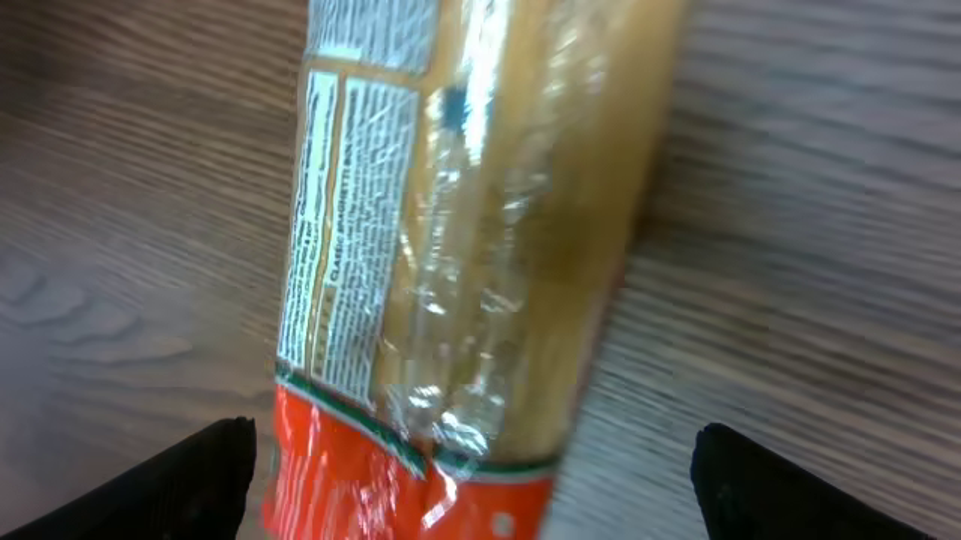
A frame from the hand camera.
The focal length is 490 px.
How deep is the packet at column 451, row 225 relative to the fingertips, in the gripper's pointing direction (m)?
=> ~0.023 meters
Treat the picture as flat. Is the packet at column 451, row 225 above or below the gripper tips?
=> above
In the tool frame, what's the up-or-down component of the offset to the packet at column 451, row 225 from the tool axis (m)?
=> up by 0.037 meters
